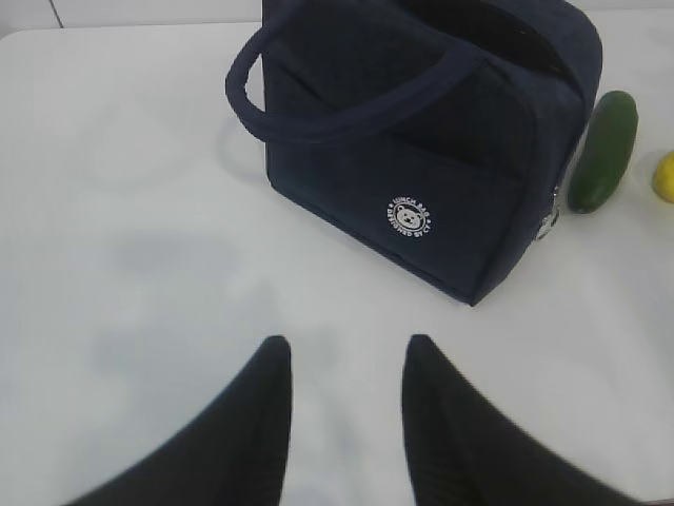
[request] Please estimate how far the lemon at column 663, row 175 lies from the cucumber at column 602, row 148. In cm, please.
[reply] 6.0 cm
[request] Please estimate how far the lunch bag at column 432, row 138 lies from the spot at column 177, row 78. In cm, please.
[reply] 35.8 cm
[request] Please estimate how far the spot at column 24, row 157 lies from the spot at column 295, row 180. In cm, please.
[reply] 26.3 cm
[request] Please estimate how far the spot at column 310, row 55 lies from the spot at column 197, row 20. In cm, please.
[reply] 36.0 cm
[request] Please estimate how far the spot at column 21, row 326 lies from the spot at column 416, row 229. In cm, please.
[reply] 29.5 cm
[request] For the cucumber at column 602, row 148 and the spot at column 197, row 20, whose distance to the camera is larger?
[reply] the spot at column 197, row 20
